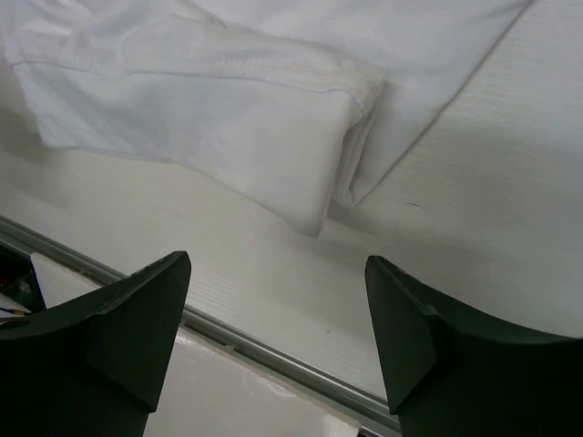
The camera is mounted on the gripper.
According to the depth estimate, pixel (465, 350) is 6.8 centimeters from the camera.
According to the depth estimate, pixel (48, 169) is 33.8 centimeters from the camera.
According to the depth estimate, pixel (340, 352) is 26.3 centimeters from the camera.
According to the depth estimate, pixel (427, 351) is 8.5 centimeters from the camera.
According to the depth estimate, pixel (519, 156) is 16.4 centimeters from the camera.
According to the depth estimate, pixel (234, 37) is 20.0 centimeters from the camera.
